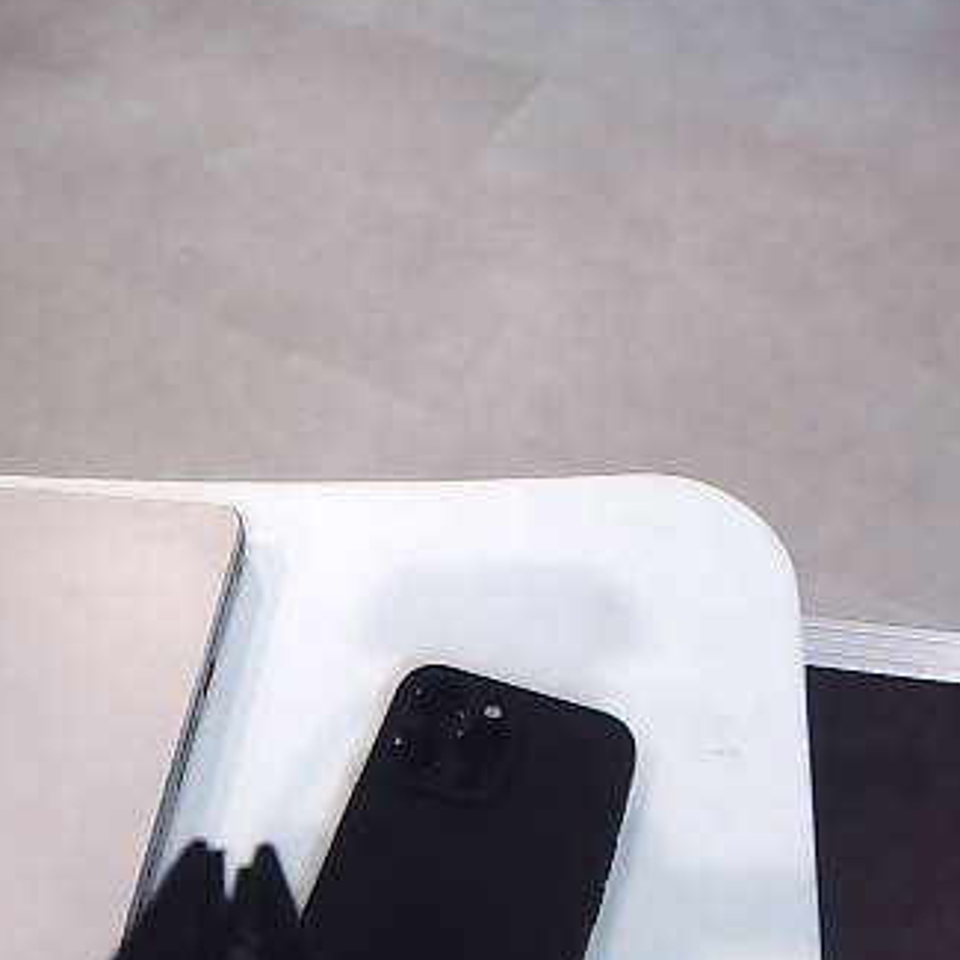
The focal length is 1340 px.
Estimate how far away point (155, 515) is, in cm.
49.2
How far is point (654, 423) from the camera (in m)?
1.433
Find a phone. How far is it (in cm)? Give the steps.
Location: (453, 902)
Edges: (330, 856), (588, 931)
Size in pixels = sqrt((588 - 330)**2 + (931 - 856)**2) = 269 px
Physical size ~ 7.7 cm
Distance = focal length * physical size / size in pixels = 1340 * 7.7 / 269 = 38.4 cm
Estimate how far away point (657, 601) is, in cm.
47.2
